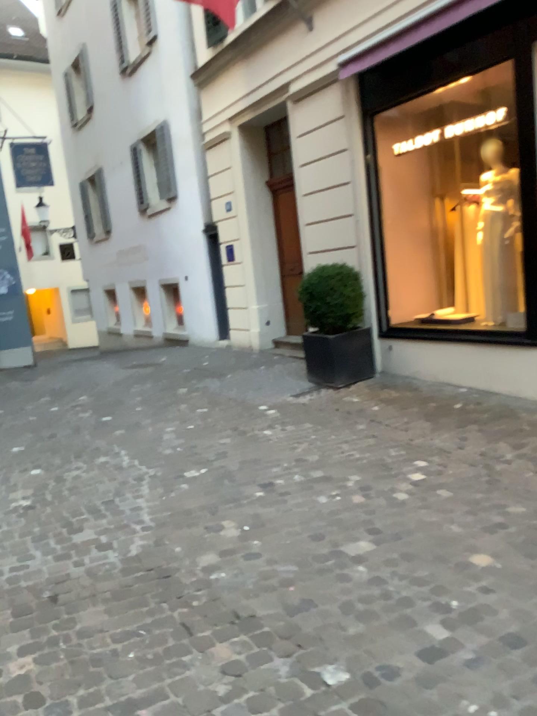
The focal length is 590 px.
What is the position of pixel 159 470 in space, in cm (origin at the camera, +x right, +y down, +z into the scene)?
(-79, 88, 431)

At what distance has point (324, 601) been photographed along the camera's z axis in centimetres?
254

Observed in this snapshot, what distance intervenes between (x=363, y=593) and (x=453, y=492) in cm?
134

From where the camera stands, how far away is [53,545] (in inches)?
124

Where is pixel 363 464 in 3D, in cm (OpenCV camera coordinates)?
(70, 83, 426)

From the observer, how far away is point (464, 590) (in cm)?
259

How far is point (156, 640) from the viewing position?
231 centimetres

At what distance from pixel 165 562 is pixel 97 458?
6.16 ft

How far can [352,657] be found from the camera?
2166 mm

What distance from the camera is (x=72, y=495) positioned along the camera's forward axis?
12.7 feet

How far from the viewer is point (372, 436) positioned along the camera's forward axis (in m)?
4.94

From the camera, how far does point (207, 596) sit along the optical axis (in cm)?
262

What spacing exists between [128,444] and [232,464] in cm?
109

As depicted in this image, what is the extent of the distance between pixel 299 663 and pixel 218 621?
43 centimetres

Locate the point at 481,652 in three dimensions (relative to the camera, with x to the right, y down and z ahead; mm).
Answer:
(796, 1122, 2184)

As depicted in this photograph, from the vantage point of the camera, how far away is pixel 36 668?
217 centimetres
